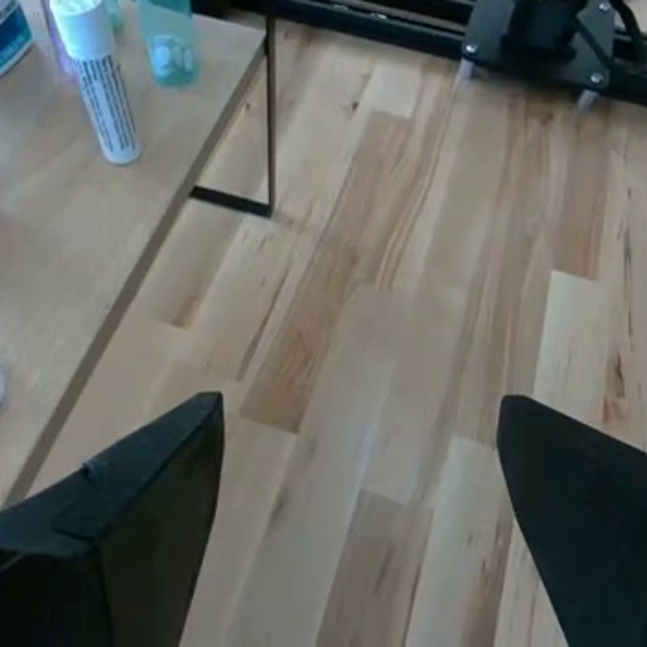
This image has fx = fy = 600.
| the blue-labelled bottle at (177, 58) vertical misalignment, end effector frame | up by 3.0 inches |
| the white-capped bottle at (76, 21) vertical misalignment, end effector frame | up by 3.3 inches |
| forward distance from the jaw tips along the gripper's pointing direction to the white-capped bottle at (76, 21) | 5.3 inches |
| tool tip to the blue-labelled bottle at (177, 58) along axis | 8.4 inches |
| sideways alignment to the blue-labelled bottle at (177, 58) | left by 3.1 inches |
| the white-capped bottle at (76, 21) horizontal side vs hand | left |
